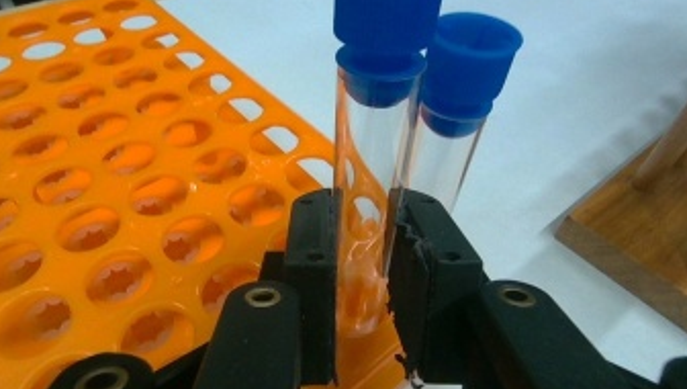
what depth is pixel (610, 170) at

About 24.0 centimeters

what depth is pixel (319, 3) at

About 35.5 centimeters

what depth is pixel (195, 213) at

About 13.4 centimeters

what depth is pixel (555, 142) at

About 25.4 centimeters

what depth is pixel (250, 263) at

About 12.5 centimeters

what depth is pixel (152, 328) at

About 11.1 centimeters

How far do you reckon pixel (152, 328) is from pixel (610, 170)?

About 23.4 centimeters

